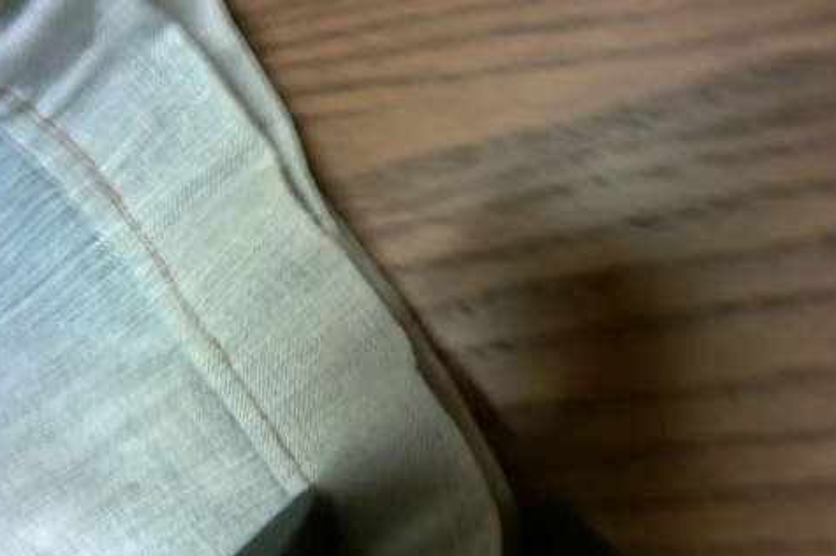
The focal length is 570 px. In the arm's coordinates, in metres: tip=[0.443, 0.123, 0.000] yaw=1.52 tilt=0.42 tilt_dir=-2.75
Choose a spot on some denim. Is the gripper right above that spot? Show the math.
Denim: pixel (145, 363)
Going straight down, the gripper lands at: (426, 523)
Offset right in the picture ≈ -0.055 m
Offset up in the picture ≈ 0.024 m
Picture right, in the arm's axes = (cos(yaw), sin(yaw)) = (cos(1.52), sin(1.52)) = (0.051, 0.999)
Picture up, in the arm's axes = (-sin(yaw), cos(yaw)) = (-0.999, 0.051)
Move = offset right · picture right + offset up · picture up = -0.055 · (0.051, 0.999) + 0.024 · (-0.999, 0.051) = (-0.027, -0.054) m
New position = tip + move = (0.443, 0.123) + (-0.027, -0.054) = (0.416, 0.069) m
Length of the move = √((-0.027)² + (-0.054)²) = 0.060 m
Lined up (within 0.02 m)? 0.060 ≥ 0.02, so no
